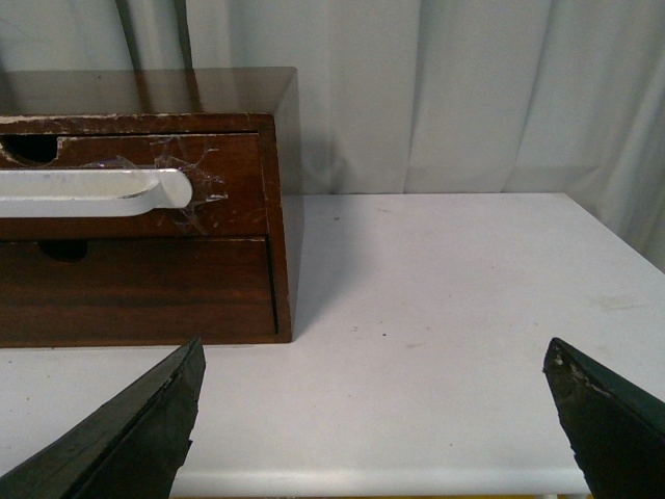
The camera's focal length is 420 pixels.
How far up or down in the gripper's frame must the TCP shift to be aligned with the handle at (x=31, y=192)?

Down 4.0 centimeters

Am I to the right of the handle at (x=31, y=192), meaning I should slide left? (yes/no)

Yes

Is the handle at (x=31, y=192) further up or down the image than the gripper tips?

Up

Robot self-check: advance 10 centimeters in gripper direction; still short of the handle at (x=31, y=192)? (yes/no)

Yes

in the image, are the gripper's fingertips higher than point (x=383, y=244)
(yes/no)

No

